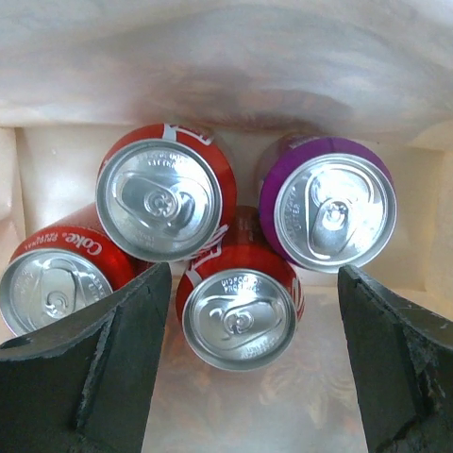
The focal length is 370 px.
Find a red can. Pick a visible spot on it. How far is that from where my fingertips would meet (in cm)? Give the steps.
Where the fingertips would meet: pixel (255, 274), depth ≈ 14.9 cm
Red can: pixel (165, 192), depth ≈ 15.4 cm
Ahead = object depth - fingertip depth = 15.4 - 14.9 = 0.5 cm
Right of the fingertips ≈ -3.7 cm
Down from the fingertips ≈ -3.3 cm
Distance = √(ahead² + right² + down²) = √(0.5² + (-3.7)² + (-3.3)²) = 5.0 cm
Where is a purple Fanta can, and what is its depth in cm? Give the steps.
Position in the image: (327, 197)
Edges: (259, 204), (395, 204)
Size in pixels = 395 - 259 = 136 px
Real size ≈ 6.0 cm
Depth = focal length · real size / size in pixels = 370 · 6.0 / 136 = 16.3 cm
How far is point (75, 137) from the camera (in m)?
0.246
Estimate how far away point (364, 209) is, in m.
0.159
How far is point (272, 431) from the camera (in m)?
0.179
